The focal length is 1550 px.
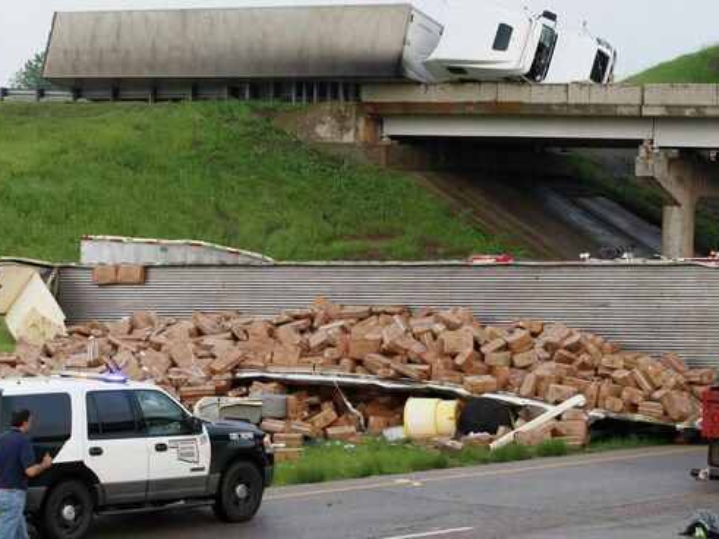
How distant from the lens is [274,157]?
5888 centimetres

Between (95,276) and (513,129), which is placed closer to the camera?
(95,276)

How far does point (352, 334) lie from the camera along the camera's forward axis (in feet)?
90.1

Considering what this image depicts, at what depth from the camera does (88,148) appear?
58180 mm

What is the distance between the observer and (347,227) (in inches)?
2142

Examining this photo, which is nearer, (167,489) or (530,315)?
(167,489)

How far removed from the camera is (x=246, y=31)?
59.6 metres

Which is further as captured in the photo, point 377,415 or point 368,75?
point 368,75

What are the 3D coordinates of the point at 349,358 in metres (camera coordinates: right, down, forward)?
(-0.18, 1.53, 26.75)

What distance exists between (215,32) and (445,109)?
10.9 meters

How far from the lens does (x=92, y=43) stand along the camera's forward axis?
62.1 metres

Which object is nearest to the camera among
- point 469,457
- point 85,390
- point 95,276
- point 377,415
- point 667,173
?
point 85,390

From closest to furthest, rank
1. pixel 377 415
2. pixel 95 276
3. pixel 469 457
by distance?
pixel 469 457 → pixel 377 415 → pixel 95 276

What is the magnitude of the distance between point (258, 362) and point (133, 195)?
1116 inches

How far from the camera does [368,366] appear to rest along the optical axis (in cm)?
2641

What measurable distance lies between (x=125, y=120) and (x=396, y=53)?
448 inches

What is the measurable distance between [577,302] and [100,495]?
46.7 feet

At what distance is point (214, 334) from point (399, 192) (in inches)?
1085

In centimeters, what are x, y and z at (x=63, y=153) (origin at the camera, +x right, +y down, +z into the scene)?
(-1107, -436, 5800)

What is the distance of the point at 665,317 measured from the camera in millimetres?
26800

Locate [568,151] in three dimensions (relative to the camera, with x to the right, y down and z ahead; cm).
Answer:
(927, -522, 6854)

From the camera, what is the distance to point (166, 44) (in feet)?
199

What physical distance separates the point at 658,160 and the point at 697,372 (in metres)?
26.0
